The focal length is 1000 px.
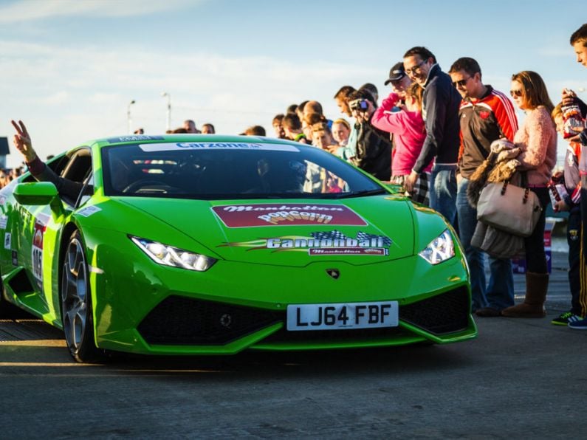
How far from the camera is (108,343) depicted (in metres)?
4.82

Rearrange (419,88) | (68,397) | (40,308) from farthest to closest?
(419,88) > (40,308) > (68,397)

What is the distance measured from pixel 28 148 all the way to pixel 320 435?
3758mm

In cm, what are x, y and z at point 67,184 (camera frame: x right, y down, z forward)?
(-137, -21, 604)

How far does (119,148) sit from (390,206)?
172cm

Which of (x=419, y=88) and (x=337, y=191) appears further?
(x=419, y=88)

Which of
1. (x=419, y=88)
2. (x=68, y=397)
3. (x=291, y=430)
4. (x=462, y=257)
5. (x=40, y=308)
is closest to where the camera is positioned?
(x=291, y=430)

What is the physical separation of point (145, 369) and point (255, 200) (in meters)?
1.08

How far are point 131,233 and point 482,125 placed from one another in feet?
11.4

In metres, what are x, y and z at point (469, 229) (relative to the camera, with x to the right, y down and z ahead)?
(1.34, 0.08, 7.56)

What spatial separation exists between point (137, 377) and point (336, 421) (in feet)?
4.47

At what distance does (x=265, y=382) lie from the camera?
461 centimetres

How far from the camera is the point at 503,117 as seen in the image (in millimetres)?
7363

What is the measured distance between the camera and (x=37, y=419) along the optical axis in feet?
12.6

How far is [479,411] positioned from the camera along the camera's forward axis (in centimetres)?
393

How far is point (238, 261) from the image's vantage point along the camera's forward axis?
4.69 meters

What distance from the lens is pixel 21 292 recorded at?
264 inches

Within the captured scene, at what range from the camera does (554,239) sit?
33.5 m

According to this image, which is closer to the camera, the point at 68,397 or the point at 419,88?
the point at 68,397

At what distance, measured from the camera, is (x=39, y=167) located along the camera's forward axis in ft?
21.2

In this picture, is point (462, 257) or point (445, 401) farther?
point (462, 257)

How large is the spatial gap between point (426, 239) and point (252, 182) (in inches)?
46.3

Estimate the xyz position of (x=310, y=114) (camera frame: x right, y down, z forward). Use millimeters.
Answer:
(179, -1109, 10531)
